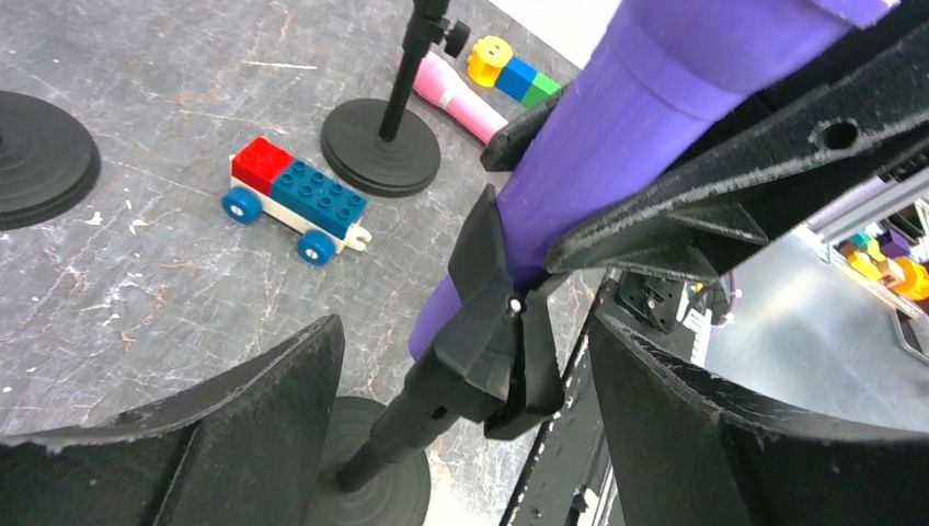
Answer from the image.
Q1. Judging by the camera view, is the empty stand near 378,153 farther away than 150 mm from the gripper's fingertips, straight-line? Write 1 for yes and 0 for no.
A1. 1

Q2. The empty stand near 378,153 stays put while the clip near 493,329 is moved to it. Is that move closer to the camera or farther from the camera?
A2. farther

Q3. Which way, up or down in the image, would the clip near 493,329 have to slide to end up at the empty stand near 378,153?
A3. up

